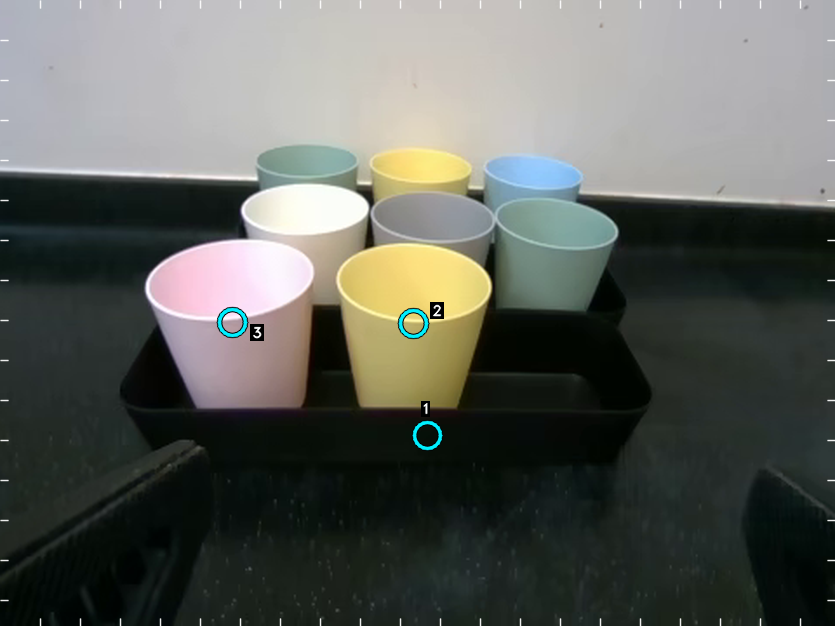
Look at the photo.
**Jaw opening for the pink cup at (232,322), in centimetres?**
6.5 cm

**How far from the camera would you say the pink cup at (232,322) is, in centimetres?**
23.5 cm

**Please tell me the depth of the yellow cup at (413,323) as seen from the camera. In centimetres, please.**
24.1 cm

